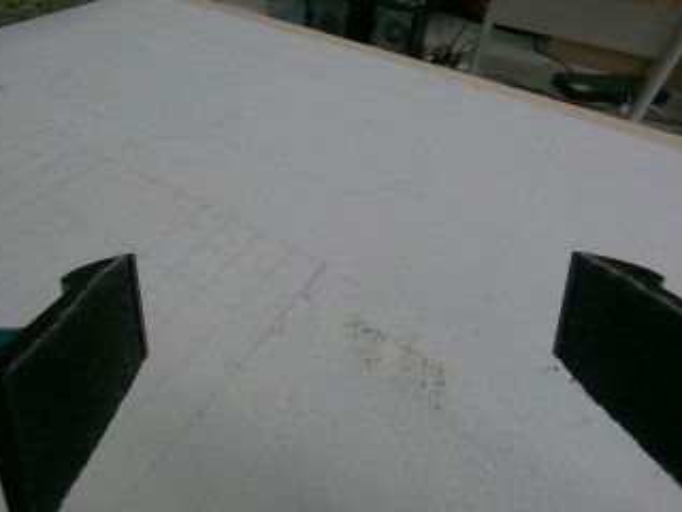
Between pixel (393, 222) and pixel (672, 376), the one closer to the camera is pixel (672, 376).
The camera is separated from pixel (540, 259) by 25.6cm.
The range from the camera to pixel (437, 48) is 208.6cm.
